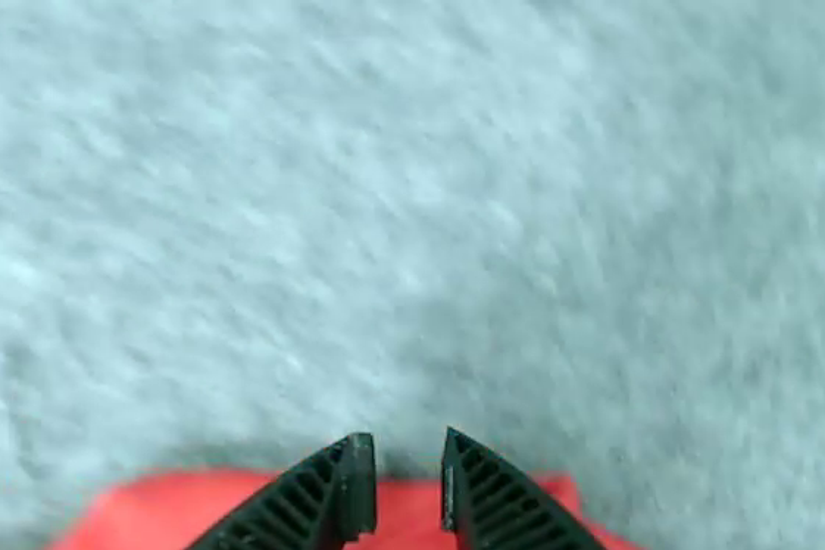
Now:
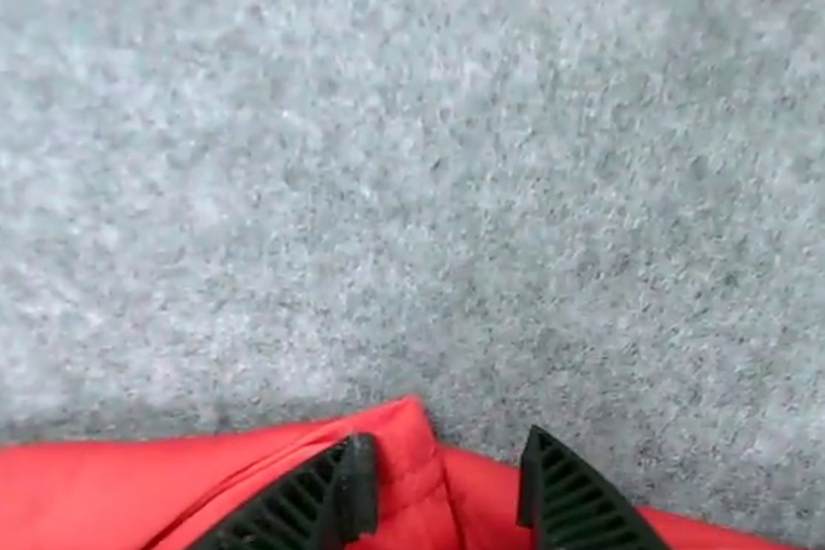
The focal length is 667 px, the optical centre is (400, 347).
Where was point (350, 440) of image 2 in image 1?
on the gripper
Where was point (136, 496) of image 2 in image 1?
hidden
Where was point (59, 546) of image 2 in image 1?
out of view
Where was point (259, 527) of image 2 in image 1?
on the gripper
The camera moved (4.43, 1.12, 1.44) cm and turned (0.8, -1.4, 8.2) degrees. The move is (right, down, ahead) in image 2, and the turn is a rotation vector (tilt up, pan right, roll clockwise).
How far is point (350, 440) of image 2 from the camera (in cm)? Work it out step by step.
In image 1: it moves with the camera, so can't triangulate
Depth by eye ≈ 12.8 cm
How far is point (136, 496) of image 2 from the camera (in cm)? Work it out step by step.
In image 1: hidden, so can't triangulate
Depth by eye ≈ 12.7 cm
